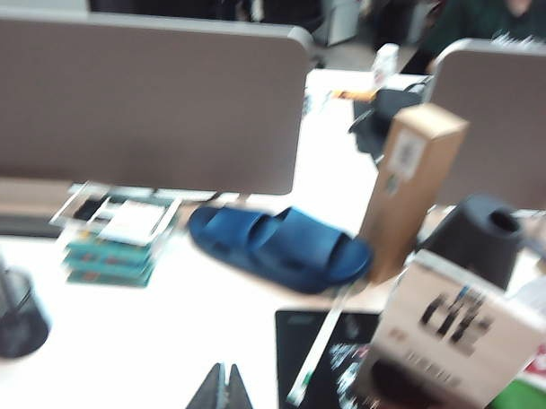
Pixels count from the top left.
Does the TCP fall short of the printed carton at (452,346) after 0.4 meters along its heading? No
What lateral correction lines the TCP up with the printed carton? Around 0.185 meters to the right.
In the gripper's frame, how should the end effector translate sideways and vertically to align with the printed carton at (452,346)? It's 0.185 meters to the right and 0.232 meters down in the gripper's frame.
